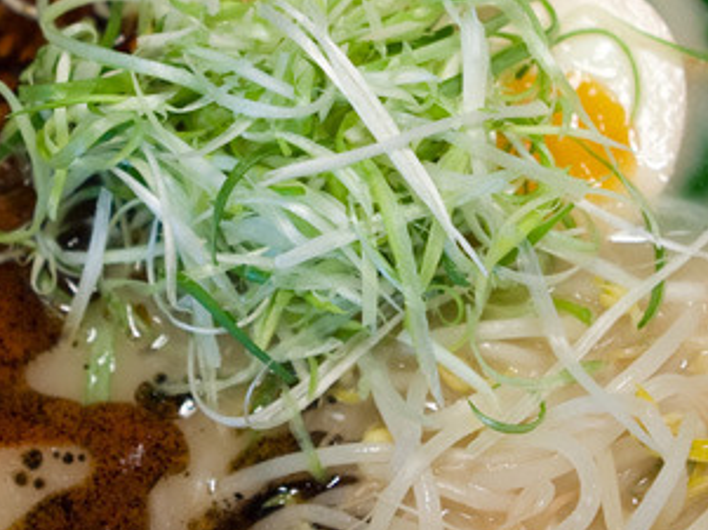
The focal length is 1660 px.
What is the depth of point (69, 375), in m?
0.257
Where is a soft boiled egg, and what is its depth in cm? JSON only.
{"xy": [619, 83], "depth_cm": 26.3}
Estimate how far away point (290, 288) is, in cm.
24.2
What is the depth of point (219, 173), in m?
0.244
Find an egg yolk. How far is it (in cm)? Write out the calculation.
Pixel: (589, 149)
Edge pixels: (528, 78), (619, 187)
Size in the image = √((619 - 528)² + (187 - 78)²) = 142 px
True size ≈ 2.2 cm
Depth = focal length · true size / size in the image = 1660 · 2.2 / 142 = 25.7 cm
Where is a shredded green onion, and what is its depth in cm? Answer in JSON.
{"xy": [304, 156], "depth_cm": 24.3}
